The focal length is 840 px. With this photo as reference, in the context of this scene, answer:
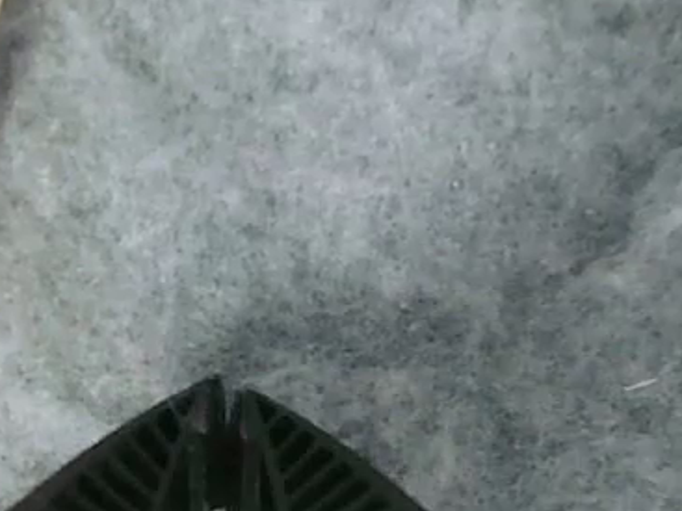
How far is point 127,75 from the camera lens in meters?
0.120

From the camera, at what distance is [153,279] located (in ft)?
0.403

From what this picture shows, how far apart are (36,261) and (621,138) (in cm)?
8.9

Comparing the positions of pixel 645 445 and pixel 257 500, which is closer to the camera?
pixel 257 500

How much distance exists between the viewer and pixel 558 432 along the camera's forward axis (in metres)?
0.131

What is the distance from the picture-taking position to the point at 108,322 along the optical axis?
122 millimetres

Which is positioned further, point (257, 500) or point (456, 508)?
point (456, 508)

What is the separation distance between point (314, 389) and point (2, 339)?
47 mm

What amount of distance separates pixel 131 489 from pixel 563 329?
6.9 centimetres

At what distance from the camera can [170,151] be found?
12.2 centimetres

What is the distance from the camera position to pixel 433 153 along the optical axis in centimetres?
12.7

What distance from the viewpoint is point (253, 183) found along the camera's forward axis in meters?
0.124

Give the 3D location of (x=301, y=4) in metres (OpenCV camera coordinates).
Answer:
(-0.006, -0.036, 0.123)

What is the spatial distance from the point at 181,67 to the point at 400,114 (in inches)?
1.30

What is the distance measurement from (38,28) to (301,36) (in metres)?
0.038

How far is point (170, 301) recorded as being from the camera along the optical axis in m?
0.123

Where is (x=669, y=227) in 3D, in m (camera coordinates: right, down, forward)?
(0.050, -0.004, 0.131)

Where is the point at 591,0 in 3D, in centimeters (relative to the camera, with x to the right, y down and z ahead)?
(3.7, -3.8, 12.8)

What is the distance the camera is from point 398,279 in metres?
0.127

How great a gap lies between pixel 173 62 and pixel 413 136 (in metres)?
0.037
